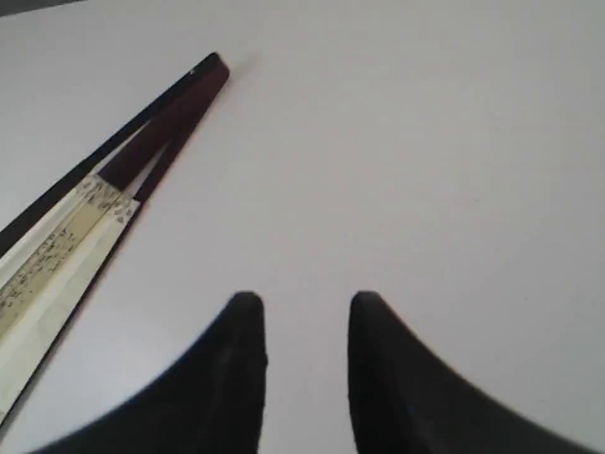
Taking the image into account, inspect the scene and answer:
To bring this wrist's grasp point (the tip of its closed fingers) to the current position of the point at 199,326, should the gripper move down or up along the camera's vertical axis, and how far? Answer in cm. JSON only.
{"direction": "down", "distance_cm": 4.3}

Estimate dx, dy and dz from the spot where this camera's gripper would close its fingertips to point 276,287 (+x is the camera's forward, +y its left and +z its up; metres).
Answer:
(0.248, 0.017, -0.016)

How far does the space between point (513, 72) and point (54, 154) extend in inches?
15.01

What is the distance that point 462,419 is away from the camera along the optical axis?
0.070 meters

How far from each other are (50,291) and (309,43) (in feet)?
0.910

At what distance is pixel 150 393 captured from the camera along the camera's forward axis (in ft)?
0.258

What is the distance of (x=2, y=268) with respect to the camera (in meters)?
0.439

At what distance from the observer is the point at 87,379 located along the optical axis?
0.393m

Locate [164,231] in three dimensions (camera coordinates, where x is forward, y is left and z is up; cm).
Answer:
(42.6, 10.2, -0.3)

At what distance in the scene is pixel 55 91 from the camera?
541mm

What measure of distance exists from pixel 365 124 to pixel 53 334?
268 mm

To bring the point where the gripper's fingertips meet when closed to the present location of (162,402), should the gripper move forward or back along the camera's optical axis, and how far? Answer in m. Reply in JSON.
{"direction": "back", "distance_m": 0.047}

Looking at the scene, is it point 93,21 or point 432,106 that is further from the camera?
point 93,21

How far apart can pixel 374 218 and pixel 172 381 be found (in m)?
0.294

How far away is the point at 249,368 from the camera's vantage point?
0.314 ft

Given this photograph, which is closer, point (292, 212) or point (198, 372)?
point (198, 372)

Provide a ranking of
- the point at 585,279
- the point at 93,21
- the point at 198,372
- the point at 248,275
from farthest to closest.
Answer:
the point at 93,21, the point at 248,275, the point at 585,279, the point at 198,372

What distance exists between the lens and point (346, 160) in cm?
39.3

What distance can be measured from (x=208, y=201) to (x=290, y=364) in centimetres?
13.9

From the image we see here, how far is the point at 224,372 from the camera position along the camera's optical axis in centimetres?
8.3

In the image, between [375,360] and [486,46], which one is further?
[486,46]

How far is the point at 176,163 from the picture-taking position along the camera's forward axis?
1.480 ft

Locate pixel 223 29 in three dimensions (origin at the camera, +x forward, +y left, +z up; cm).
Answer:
(50.1, 7.0, 17.4)

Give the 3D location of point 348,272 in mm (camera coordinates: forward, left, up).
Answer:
(358, -29, -28)

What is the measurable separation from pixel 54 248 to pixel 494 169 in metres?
0.321

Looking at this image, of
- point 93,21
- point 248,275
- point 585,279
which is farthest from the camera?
point 93,21

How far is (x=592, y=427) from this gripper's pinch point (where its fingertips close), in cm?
22.7
